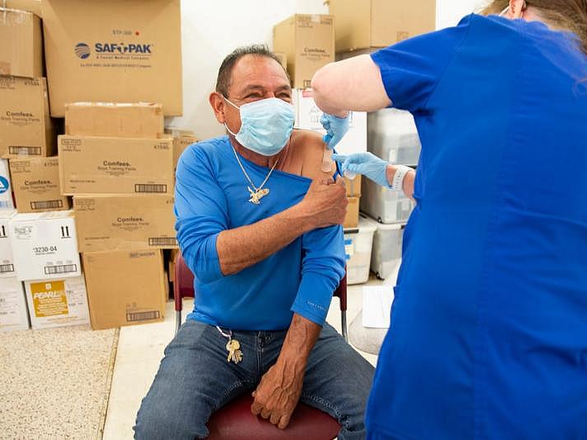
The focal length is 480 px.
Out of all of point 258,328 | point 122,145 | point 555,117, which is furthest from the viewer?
point 122,145

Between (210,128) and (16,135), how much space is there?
1.16 metres

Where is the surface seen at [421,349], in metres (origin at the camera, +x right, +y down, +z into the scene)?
(0.22, 0.22, 0.82)

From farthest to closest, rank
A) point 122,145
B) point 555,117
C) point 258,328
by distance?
point 122,145 → point 258,328 → point 555,117

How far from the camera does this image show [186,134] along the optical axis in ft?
9.42

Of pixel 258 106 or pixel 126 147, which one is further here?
pixel 126 147

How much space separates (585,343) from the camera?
74 centimetres

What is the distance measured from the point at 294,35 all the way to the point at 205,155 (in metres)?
1.67

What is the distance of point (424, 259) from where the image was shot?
0.81 meters

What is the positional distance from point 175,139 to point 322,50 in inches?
41.2

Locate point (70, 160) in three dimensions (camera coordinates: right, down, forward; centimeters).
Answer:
(-111, -30, 238)

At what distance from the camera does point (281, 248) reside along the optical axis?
136cm

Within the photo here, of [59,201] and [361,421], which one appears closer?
[361,421]

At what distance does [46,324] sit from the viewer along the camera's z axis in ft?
8.71

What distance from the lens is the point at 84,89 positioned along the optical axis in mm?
2523

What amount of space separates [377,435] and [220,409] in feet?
1.61

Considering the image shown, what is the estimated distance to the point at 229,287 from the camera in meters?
1.40

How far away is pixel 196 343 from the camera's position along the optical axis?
1.33 meters

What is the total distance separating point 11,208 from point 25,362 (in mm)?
839

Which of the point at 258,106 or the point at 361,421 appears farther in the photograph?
the point at 258,106

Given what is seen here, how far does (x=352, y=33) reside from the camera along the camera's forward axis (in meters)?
3.06

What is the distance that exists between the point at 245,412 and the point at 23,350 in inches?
69.7

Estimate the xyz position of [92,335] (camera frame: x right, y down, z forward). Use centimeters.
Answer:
(-109, 63, 258)
